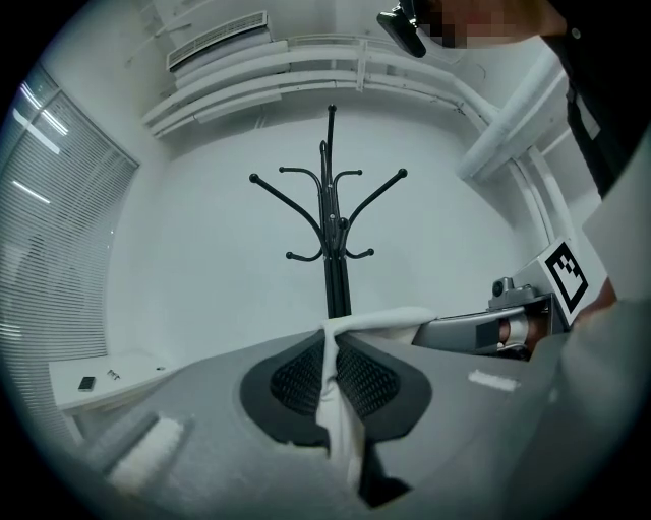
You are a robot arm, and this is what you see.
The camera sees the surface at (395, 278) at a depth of 27.4 inches.
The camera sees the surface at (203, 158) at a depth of 35.5 inches.
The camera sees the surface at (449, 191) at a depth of 30.3 inches.
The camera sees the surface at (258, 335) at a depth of 26.3 inches.
